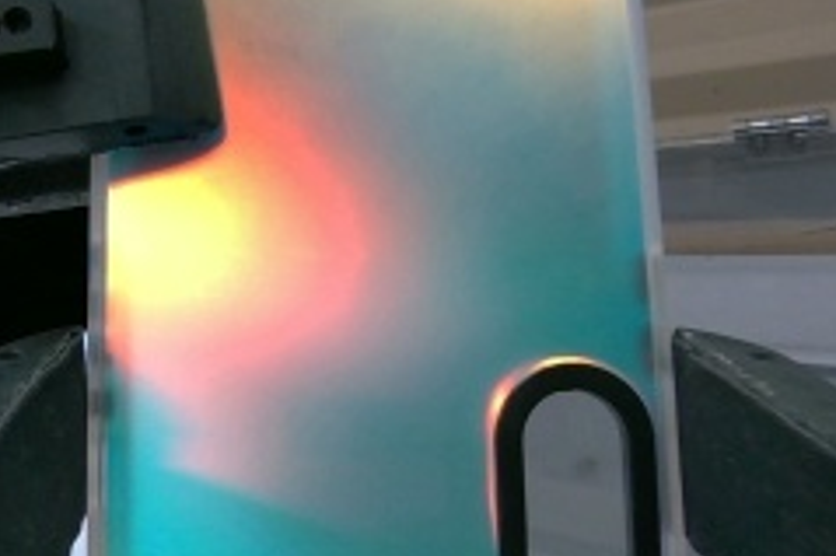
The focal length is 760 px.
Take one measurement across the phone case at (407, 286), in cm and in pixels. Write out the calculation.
Actual span ≈ 7.9 cm
Edge pixels: (92, 286), (648, 286)
Span in pixels = 648 − 92 = 556 px
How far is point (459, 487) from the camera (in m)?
0.094
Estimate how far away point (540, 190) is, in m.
0.098
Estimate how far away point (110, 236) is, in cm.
11.6
